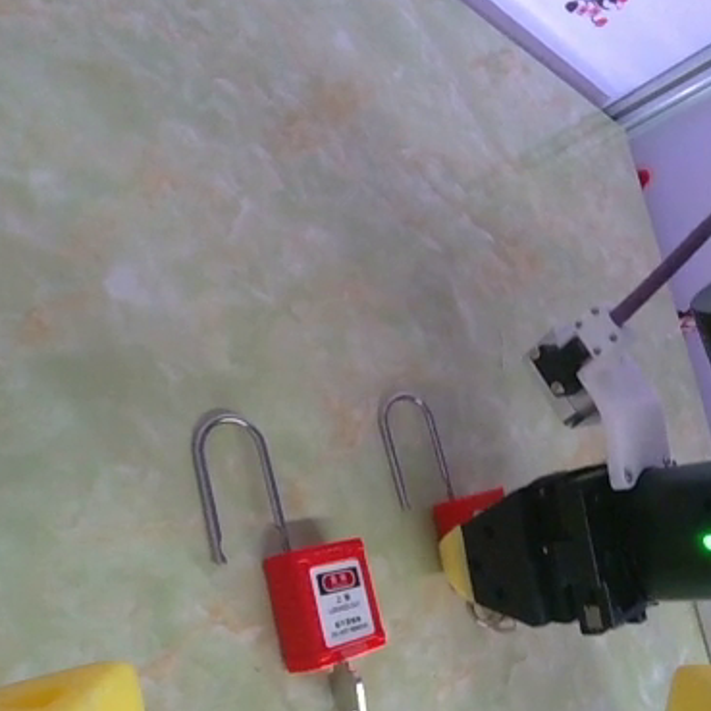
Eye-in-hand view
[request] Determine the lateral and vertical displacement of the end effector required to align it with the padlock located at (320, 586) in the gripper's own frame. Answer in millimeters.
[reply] 33 mm left; 126 mm down
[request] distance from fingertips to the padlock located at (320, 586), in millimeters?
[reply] approx. 200 mm
